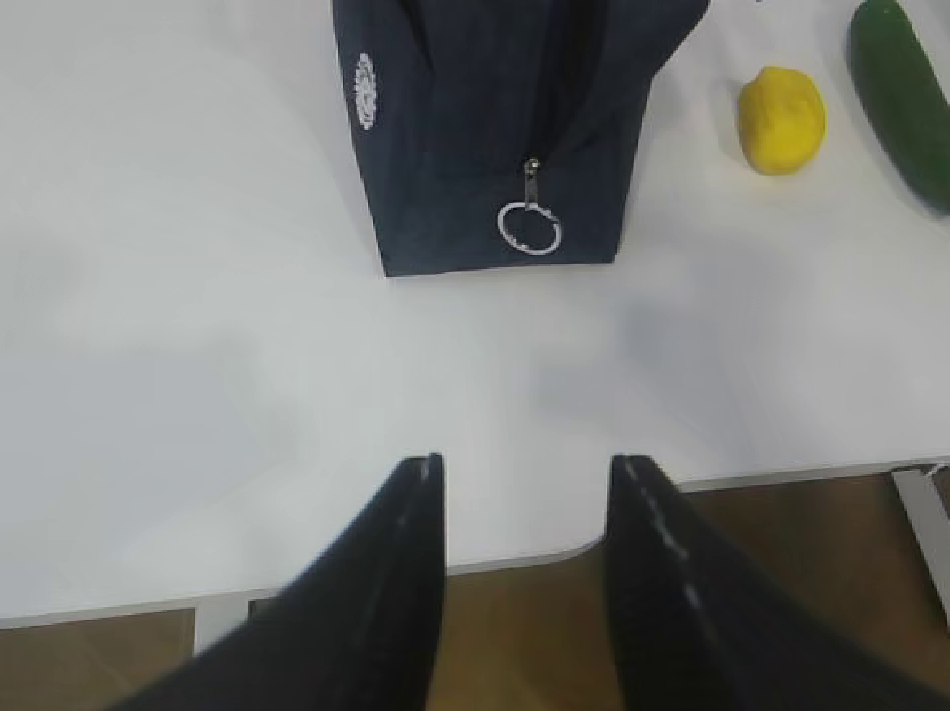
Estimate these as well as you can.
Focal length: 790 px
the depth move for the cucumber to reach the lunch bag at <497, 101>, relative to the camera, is closer
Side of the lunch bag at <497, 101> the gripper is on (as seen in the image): right
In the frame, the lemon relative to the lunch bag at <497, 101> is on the right.
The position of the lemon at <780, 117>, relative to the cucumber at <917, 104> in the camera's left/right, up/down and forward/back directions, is 7.9 centimetres left, 0.8 centimetres down and 0.6 centimetres back.
